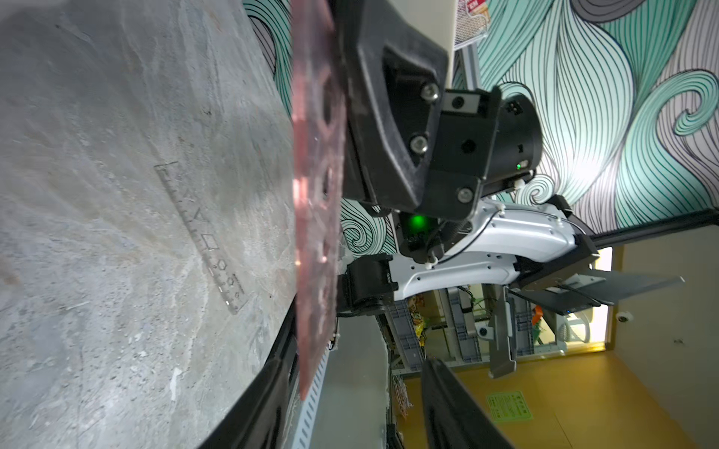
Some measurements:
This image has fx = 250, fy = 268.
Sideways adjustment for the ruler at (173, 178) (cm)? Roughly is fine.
left by 18

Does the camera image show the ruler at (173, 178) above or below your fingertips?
Above.

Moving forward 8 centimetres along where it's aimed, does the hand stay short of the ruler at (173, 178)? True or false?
True.

